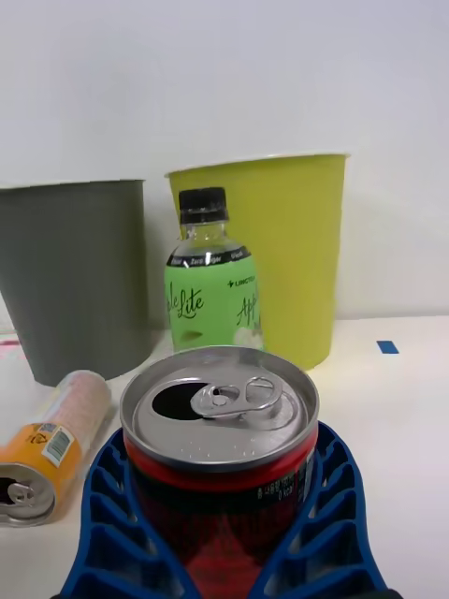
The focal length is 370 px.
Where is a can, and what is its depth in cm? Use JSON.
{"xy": [41, 464], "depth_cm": 23.9}
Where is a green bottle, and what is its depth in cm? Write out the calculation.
Location: (210, 285)
Opposite edges: (165, 274), (253, 266)
Size in the image = √((253 - 165)² + (274 - 266)²) = 88 px
Physical size ≈ 5.6 cm
Distance = focal length · physical size / size in the image = 370 · 5.6 / 88 = 23.5 cm
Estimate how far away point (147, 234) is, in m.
0.545
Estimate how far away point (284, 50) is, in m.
0.450
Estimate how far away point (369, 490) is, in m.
0.250
